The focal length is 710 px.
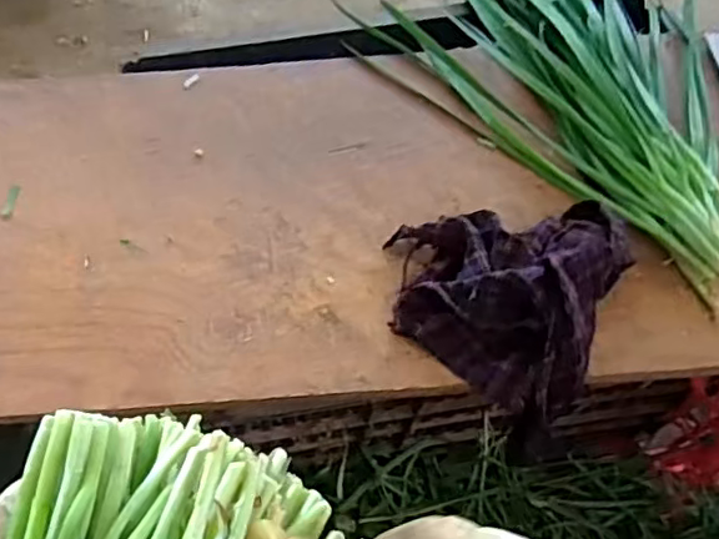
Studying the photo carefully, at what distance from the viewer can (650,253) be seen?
527 millimetres

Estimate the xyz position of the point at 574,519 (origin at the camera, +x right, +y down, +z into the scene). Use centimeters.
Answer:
(19.0, 22.9, 66.0)

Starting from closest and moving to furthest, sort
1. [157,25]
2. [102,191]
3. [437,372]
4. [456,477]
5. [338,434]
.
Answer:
[437,372] → [102,191] → [338,434] → [456,477] → [157,25]

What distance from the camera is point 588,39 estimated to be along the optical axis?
0.61 metres

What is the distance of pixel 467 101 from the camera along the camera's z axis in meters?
0.60

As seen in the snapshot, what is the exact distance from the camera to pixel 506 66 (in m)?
0.62

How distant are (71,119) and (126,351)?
218 mm

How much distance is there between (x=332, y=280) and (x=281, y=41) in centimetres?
25.8

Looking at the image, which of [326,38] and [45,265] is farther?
[326,38]

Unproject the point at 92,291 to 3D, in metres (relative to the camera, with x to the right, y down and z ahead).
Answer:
(-0.188, 0.015, 0.474)

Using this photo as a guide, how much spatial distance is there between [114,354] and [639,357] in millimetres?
346

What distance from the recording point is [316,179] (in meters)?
0.55

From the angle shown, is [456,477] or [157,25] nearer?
[456,477]

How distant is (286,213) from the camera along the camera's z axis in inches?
20.90

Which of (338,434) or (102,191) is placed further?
(338,434)

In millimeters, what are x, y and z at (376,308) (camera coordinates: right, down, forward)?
(8, 28, 491)

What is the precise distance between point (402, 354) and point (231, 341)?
114mm

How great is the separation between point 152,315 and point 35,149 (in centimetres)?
18.0

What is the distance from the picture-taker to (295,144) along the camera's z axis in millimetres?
567

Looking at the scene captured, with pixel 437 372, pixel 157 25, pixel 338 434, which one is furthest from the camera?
pixel 157 25

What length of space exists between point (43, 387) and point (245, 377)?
133 millimetres

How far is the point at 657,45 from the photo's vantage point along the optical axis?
0.66m

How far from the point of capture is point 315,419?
0.53m
